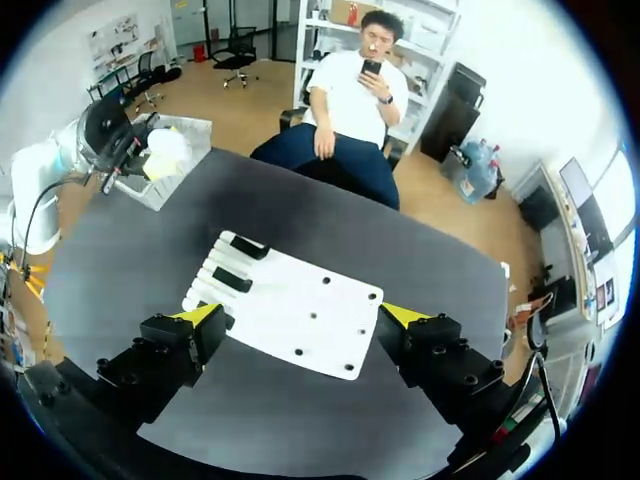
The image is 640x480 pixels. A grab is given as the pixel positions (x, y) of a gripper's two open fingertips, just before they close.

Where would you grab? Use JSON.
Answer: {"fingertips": [[245, 262], [255, 240]]}

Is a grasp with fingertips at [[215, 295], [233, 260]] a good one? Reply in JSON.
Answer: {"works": true}

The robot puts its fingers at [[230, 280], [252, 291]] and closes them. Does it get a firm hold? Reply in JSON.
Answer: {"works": false, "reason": "too_narrow"}

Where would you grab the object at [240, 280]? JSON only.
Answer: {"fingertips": [[229, 294], [240, 271]]}

